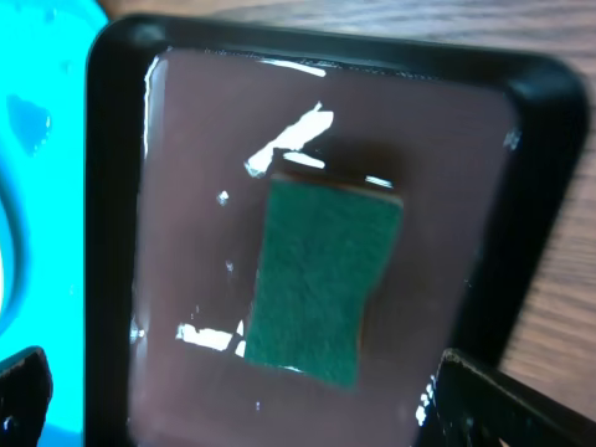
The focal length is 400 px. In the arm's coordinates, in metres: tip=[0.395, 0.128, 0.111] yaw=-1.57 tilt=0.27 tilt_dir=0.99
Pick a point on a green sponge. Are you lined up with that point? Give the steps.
Green sponge: at (332, 229)
Going straight down, the gripper lands at: (288, 244)
Error right in the picture ~ 0.019 m
Error up in the picture ~ 0.009 m
Picture right, in the arm's axes = (cos(yaw), sin(yaw)) = (cos(-1.57), sin(-1.57)) = (0.001, -1.000)
Picture up, in the arm's axes = (-sin(yaw), cos(yaw)) = (1.000, 0.001)
Move = error right * picture right + error up * picture up = 0.019 * (0.001, -1.000) + 0.009 * (1.000, 0.001) = (0.009, -0.019) m
Goal = tip + move = (0.395, 0.128) + (0.009, -0.019) = (0.404, 0.109) m
Distance to move = sqrt(0.009**2 + (-0.019)**2) = 0.021 m
Lined up (within 0.02 m)? 0.021 >= 0.02, so no
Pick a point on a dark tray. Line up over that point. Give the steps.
Dark tray: at (538, 85)
Going straight down, the gripper lands at: (288, 244)
Error right in the picture ~ 0.091 m
Error up in the picture ~ 0.068 m
Picture right, in the arm's axes = (cos(yaw), sin(yaw)) = (cos(-1.57), sin(-1.57)) = (0.001, -1.000)
Picture up, in the arm's axes = (-sin(yaw), cos(yaw)) = (1.000, 0.001)
Move = error right * picture right + error up * picture up = 0.091 * (0.001, -1.000) + 0.068 * (1.000, 0.001) = (0.068, -0.091) m
Goal = tip + move = (0.395, 0.128) + (0.068, -0.091) = (0.463, 0.037) m
Distance to move = sqrt(0.068**2 + (-0.091)**2) = 0.114 m
Already lined up (within 0.02 m)? 0.114 >= 0.02, so no
